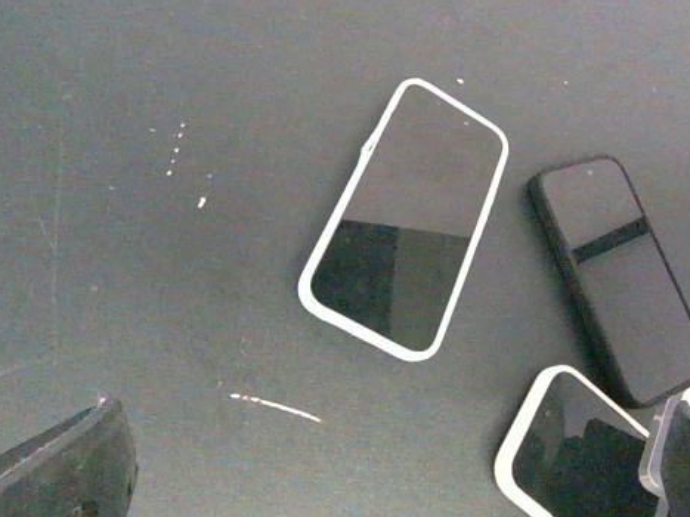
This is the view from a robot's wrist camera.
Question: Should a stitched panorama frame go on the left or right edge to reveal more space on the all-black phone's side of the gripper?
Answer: right

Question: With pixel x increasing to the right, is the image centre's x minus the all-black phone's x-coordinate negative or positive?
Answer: negative

